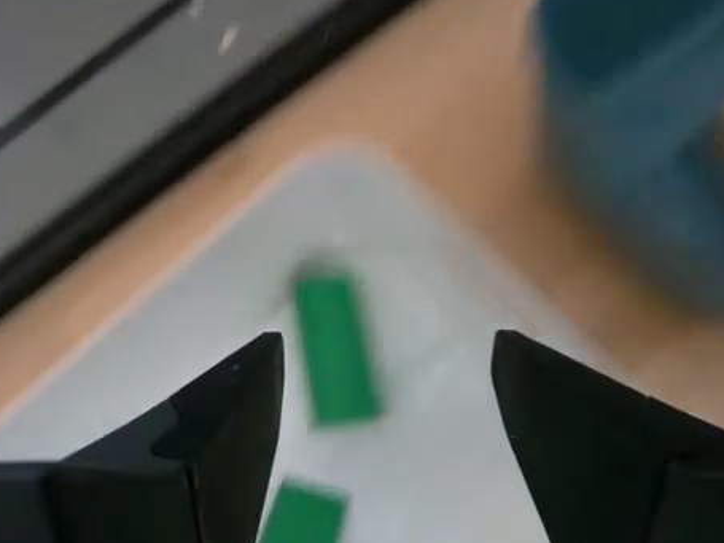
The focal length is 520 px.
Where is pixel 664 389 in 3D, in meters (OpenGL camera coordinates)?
(0.119, -0.047, -0.208)

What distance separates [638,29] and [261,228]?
0.188m

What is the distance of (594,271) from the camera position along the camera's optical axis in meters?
0.226

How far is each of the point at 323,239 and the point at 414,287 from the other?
0.048 m

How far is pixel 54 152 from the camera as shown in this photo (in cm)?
138.8

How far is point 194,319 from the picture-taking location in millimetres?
220

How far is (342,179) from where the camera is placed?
257 mm

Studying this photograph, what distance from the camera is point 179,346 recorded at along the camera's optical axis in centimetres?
21.7

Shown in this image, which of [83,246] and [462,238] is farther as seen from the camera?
[83,246]

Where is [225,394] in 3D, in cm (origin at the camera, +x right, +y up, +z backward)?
(-2.0, -1.8, -7.4)

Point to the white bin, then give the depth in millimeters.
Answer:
(462, 282), 233 millimeters

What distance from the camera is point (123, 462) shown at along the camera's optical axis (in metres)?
0.056

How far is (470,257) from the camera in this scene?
23.7 centimetres

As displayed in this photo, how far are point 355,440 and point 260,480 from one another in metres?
0.141

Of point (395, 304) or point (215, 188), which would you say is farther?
point (215, 188)

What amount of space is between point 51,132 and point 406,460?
1.563 metres

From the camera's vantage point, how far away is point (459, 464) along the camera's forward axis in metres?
0.213

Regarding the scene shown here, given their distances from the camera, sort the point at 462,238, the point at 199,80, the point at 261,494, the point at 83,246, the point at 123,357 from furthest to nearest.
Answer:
the point at 199,80, the point at 83,246, the point at 462,238, the point at 123,357, the point at 261,494
